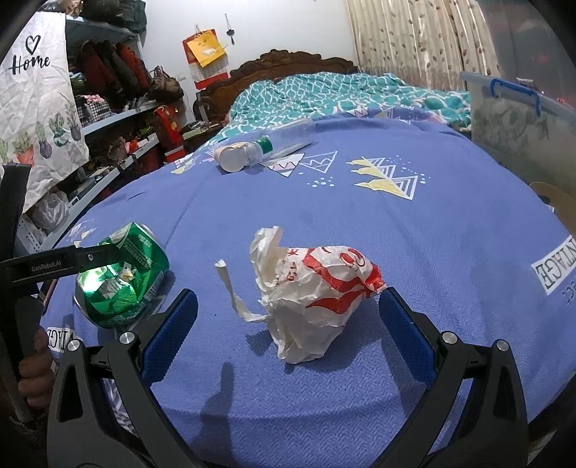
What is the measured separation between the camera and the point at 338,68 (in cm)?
192.0

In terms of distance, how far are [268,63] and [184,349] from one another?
2.524 meters

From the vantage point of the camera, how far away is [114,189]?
45.70 inches

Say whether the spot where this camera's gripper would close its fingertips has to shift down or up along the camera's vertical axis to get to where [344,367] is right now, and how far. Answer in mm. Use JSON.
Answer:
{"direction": "down", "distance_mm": 42}

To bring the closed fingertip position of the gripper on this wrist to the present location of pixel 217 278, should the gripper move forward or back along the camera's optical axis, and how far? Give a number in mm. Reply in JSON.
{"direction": "forward", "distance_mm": 57}

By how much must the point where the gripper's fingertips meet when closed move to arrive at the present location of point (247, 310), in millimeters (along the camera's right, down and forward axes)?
(-26, 13, 2)

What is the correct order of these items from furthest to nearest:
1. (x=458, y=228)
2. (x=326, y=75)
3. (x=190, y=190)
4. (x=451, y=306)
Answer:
(x=326, y=75), (x=190, y=190), (x=458, y=228), (x=451, y=306)

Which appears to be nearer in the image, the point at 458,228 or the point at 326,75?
the point at 458,228

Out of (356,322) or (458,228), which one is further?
(458,228)

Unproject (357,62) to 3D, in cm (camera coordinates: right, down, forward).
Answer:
(79.1, -192.8, 188.6)

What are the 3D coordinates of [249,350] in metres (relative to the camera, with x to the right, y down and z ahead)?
(-0.025, 0.077, 0.129)

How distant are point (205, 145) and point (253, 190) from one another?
577 mm

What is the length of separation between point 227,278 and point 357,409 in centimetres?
10.2

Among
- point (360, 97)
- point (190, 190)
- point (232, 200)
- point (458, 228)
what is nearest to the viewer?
point (458, 228)

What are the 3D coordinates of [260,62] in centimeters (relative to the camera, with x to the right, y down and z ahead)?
(-28.5, -177.8, 182.3)

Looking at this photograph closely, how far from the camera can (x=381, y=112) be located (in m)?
0.543

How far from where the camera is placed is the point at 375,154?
34.4cm

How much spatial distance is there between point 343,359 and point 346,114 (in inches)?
26.19

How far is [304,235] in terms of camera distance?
0.211 meters

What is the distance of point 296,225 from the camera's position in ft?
0.741

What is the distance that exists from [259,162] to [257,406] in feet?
1.252

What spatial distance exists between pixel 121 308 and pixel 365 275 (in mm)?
192

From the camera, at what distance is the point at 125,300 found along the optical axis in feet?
0.482

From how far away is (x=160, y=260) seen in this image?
0.184 metres

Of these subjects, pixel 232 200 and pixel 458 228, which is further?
pixel 232 200

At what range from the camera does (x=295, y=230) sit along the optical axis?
22.0 centimetres

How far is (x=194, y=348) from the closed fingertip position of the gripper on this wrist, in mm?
83
